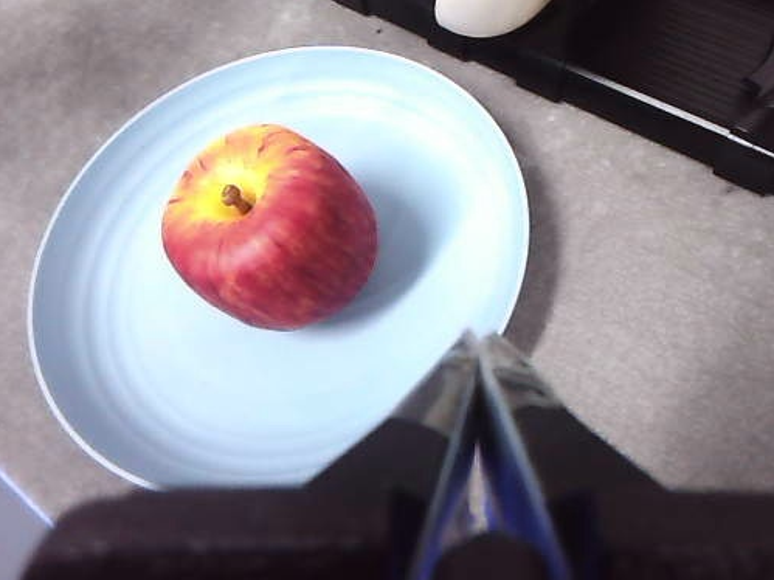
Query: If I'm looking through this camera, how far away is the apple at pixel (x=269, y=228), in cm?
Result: Estimated at 22.6 cm.
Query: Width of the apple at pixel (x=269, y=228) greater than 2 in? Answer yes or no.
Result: yes
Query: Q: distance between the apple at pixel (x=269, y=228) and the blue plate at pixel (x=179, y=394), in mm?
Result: About 92 mm apart.
